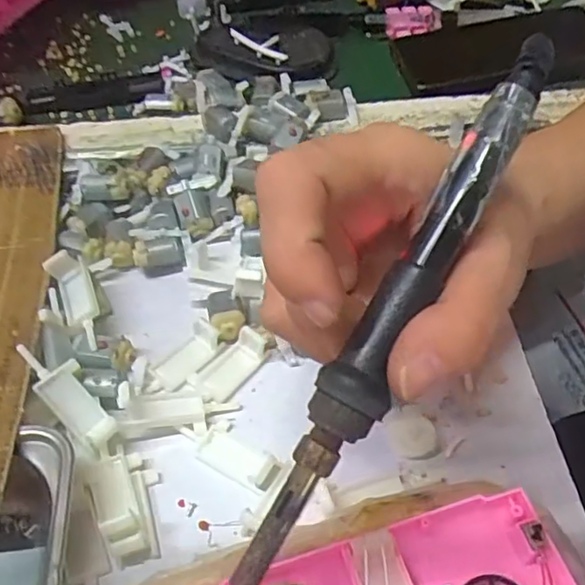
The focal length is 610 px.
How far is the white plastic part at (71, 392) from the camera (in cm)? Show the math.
Opposite edges: (22, 344), (93, 451)
Actual span ≈ 6.0 cm
Span in the image = √((93 − 22)² + (451 − 344)²) = 128 px
Depth = focal length × actual span ÷ span in the image = 610 × 6.0 ÷ 128 = 28.6 cm
